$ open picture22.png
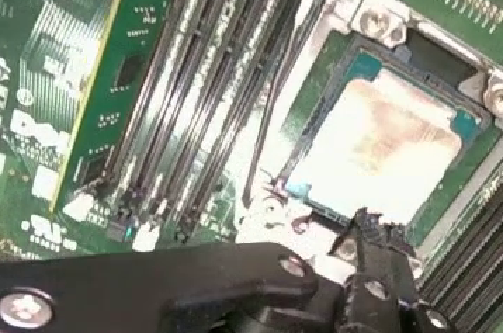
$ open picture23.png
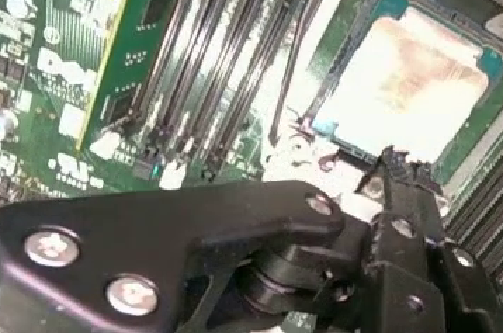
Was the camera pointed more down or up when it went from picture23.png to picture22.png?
up
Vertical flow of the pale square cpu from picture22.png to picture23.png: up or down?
up
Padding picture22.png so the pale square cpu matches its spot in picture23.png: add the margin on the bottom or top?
bottom
